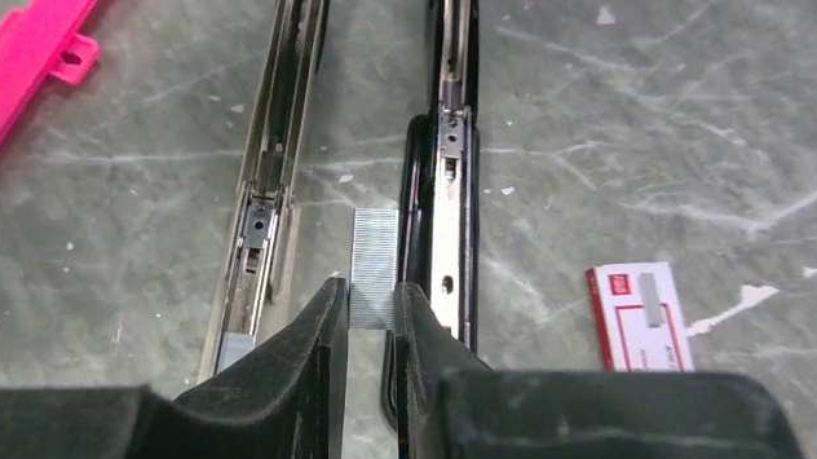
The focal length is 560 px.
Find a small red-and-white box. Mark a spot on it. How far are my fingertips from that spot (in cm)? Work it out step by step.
Where the fingertips would meet: pixel (374, 295), depth ≈ 14.9 cm
Small red-and-white box: pixel (635, 299), depth ≈ 26.3 cm
Forward = object depth - fingertip depth = 26.3 - 14.9 = 11.4 cm
Right of the fingertips ≈ 11.8 cm
Down from the fingertips ≈ 1.6 cm
Distance = √(forward² + right² + down²) = √(11.4² + 11.8² + 1.6²) = 16.5 cm
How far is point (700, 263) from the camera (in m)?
0.29
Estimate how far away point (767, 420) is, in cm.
3.2
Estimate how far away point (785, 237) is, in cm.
29.7
